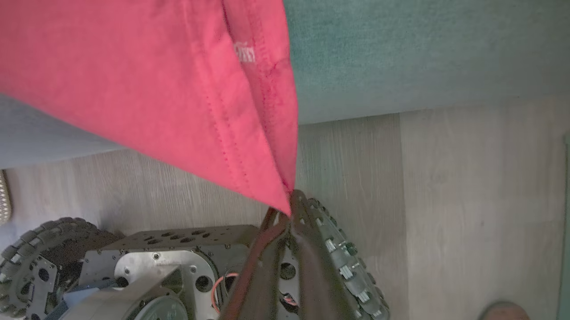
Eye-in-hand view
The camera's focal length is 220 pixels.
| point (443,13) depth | 10.6 cm |
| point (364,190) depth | 38.8 cm |
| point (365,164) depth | 38.6 cm |
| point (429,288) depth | 40.5 cm |
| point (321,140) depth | 37.1 cm |
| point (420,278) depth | 40.1 cm |
